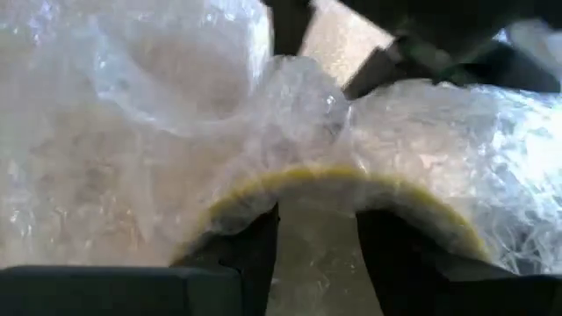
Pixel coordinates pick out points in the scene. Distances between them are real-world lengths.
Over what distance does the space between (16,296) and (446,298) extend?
68mm

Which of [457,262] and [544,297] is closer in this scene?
[544,297]

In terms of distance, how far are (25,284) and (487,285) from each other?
0.213ft

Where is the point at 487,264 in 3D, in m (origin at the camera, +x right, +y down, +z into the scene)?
(0.043, 0.022, 0.059)

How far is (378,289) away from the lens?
0.084 meters

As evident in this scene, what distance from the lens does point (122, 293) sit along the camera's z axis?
0.037m

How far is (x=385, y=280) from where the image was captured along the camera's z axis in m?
0.078

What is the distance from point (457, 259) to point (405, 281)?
0.53 inches

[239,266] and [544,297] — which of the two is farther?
[239,266]

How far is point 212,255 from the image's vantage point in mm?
62

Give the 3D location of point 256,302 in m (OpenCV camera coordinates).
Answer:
(-0.007, 0.035, 0.071)

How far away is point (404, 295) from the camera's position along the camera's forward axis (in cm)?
6.8

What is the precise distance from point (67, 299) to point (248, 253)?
0.034 metres

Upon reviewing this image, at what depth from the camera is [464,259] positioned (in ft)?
0.197

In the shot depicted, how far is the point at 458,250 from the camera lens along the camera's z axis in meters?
0.064

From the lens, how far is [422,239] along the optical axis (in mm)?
69

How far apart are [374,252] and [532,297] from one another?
0.167 ft

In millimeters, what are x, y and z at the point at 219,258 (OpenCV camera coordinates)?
(-14, 21, 61)

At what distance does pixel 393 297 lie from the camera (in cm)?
7.4
